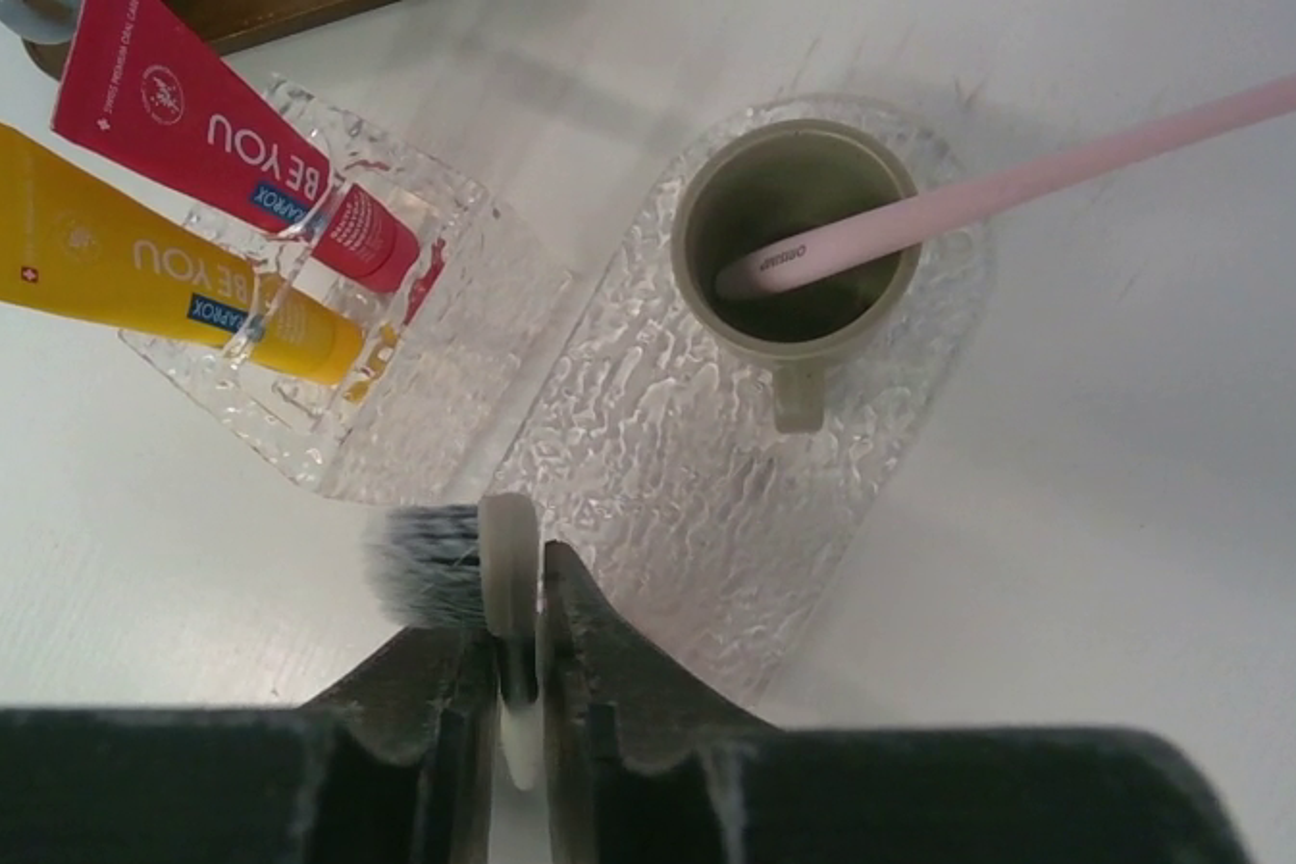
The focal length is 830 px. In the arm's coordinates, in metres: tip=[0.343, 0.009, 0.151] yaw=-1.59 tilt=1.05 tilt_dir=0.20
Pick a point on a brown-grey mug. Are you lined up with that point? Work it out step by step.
Brown-grey mug: pixel (796, 220)
Spot straight below the gripper: (667, 557)
Gap right in the image ≈ 0.046 m
Gap up in the image ≈ 0.101 m
Image right, in the arm's axes = (cos(yaw), sin(yaw)) = (cos(-1.59), sin(-1.59)) = (-0.019, -1.000)
Image up, in the arm's axes = (-sin(yaw), cos(yaw)) = (1.000, -0.019)
Move = gap right * image right + gap up * image up = 0.046 * (-0.019, -1.000) + 0.101 * (1.000, -0.019) = (0.100, -0.048) m
New position = tip + move = (0.343, 0.009) + (0.100, -0.048) = (0.443, -0.039) m
Distance to move = sqrt(0.100^2 + (-0.048)^2) = 0.111 m
Lined up (within 0.02 m)? 0.111 >= 0.02, so no
